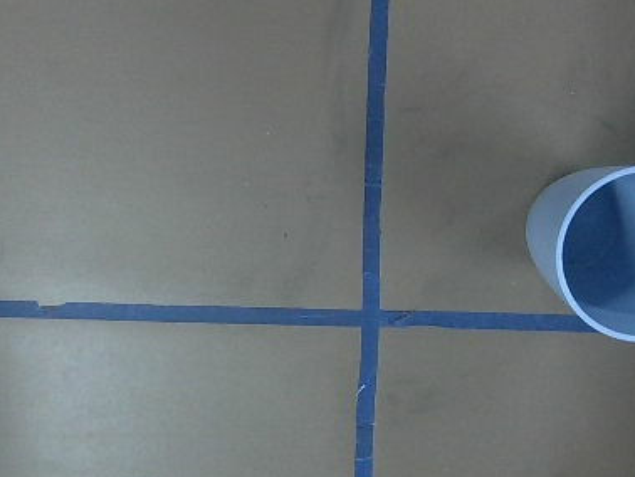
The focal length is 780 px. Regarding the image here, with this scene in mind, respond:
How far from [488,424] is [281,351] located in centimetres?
12.7

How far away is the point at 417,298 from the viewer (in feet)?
1.47

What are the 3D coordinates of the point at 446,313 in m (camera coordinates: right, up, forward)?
(0.074, -0.043, 0.447)

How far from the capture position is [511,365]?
451 mm

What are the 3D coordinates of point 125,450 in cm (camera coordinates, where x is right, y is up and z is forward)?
(-11.2, -12.4, 46.3)

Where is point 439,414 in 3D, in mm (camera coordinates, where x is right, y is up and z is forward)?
(71, -102, 456)

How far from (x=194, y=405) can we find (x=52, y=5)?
238mm

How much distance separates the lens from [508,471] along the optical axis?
46.0cm

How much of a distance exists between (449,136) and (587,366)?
15.6cm

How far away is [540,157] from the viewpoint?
1.423 feet

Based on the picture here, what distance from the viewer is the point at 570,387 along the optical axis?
0.45m

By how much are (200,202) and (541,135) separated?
0.20 meters

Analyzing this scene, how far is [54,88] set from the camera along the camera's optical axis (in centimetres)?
43.3

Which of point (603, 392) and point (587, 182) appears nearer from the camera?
point (587, 182)

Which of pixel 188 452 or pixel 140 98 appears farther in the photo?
pixel 188 452

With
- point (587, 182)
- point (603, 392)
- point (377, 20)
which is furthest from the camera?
point (603, 392)

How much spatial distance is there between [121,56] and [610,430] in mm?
351

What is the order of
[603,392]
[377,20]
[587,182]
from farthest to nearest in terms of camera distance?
[603,392] > [377,20] > [587,182]

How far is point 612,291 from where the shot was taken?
410 mm

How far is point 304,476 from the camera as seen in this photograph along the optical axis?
463 millimetres

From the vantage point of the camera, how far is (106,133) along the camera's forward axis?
436 millimetres

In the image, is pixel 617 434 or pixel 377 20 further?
pixel 617 434

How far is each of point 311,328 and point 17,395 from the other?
174 millimetres
